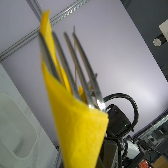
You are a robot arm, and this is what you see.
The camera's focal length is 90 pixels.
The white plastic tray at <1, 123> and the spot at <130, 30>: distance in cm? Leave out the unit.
91.7

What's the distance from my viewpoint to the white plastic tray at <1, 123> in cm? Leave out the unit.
38.3

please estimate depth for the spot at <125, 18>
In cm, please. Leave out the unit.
69.8

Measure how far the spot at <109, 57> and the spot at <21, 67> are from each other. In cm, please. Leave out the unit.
64.8

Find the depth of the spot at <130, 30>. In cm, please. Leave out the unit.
70.4

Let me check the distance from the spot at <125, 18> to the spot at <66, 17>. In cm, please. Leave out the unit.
43.2

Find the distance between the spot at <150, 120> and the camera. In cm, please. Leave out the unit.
74.5

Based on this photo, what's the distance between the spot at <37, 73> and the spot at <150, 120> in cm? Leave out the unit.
92.0

